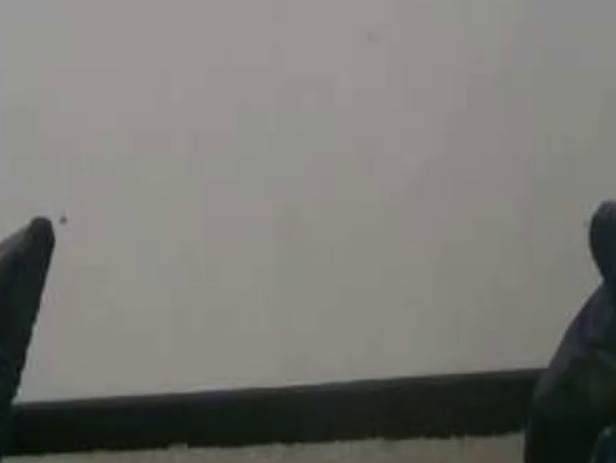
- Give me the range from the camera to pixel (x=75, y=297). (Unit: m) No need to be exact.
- around 0.76 meters
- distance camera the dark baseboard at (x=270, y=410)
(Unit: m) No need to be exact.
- around 0.78 meters
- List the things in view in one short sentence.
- A plain pale wall, a dark baseboard, a strip of beige floor and two dark gripper fingers are in view.
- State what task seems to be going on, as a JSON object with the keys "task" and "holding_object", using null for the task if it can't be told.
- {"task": null, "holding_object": false}
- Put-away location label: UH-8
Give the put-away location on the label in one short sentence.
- The put-away location is UH-8.
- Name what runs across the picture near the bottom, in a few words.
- A dark baseboard
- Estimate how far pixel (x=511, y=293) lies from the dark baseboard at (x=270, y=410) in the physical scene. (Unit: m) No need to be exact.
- around 0.29 meters
